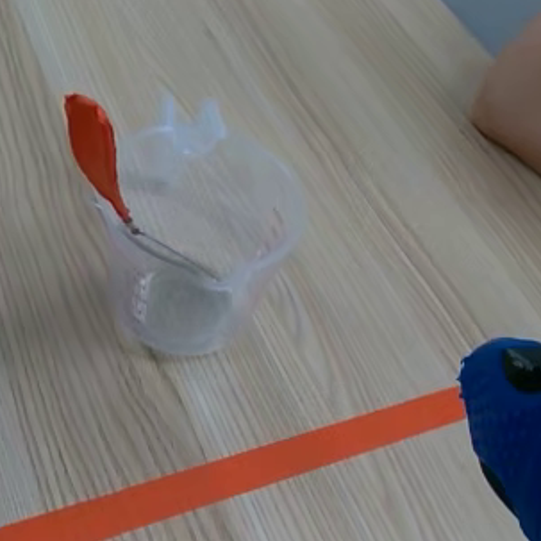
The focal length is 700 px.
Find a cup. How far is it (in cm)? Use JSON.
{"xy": [208, 191], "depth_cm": 44.6}
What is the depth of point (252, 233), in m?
0.435
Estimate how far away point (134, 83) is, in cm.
48.9
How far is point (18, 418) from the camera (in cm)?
33.1
